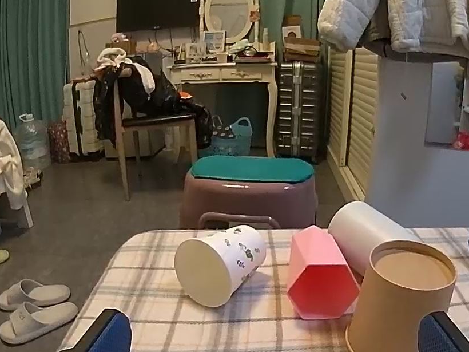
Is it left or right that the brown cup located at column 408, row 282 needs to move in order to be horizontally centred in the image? left
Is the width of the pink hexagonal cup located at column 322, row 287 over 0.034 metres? yes
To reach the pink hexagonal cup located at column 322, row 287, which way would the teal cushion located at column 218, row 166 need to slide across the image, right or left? right
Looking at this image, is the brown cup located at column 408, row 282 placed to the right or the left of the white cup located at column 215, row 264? right
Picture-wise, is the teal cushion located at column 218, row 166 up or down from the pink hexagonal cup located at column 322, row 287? up
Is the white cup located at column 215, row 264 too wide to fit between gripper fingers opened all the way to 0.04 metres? yes
